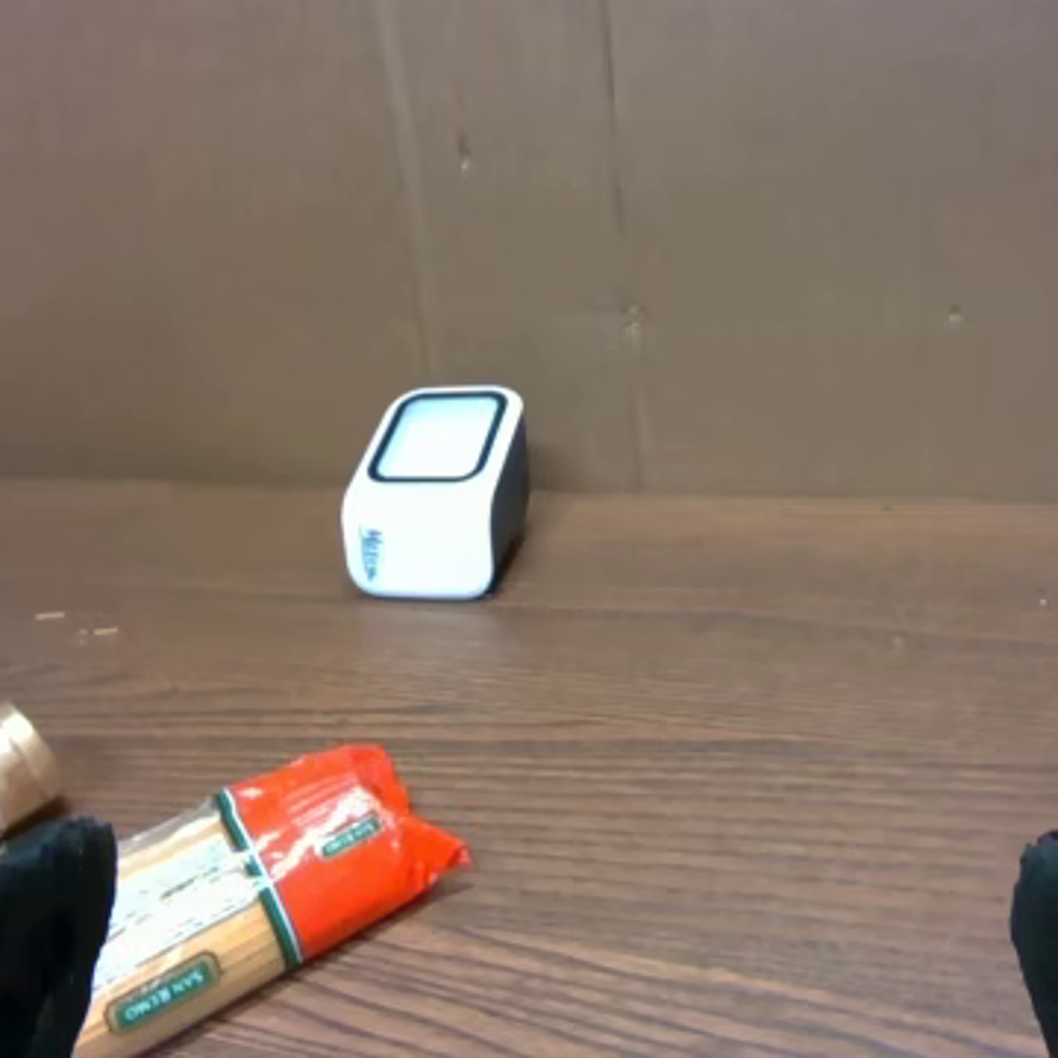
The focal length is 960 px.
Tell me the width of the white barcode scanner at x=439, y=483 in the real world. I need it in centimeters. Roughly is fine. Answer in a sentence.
The span of the white barcode scanner at x=439, y=483 from edge to edge is 11 centimeters.
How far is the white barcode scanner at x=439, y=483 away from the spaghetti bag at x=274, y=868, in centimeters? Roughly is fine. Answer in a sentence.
The distance from the white barcode scanner at x=439, y=483 to the spaghetti bag at x=274, y=868 is 26 centimeters.
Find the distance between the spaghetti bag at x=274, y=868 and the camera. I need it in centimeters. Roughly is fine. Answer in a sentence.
Along the camera's viewing axis, the spaghetti bag at x=274, y=868 is 32 centimeters out.
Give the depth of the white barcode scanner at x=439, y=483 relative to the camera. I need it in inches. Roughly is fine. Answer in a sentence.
Looking through the camera, the white barcode scanner at x=439, y=483 is about 21 inches away.
